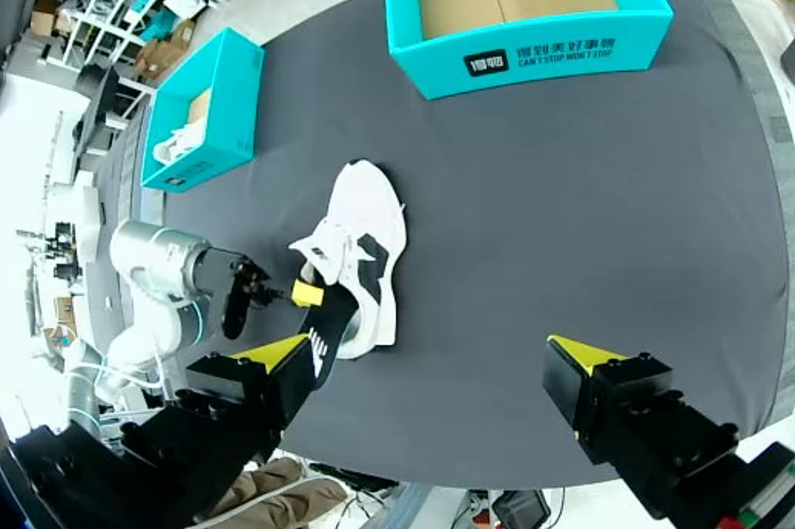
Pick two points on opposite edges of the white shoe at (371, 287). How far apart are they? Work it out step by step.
Physical size ~ 24.1 cm
Edges: (331, 193), (394, 341)
Apparent size = sqrt((394 - 331)**2 + (341 - 193)**2) = 161 px
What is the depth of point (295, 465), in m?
1.41
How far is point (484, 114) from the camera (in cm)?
45.9
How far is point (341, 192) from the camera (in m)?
0.46
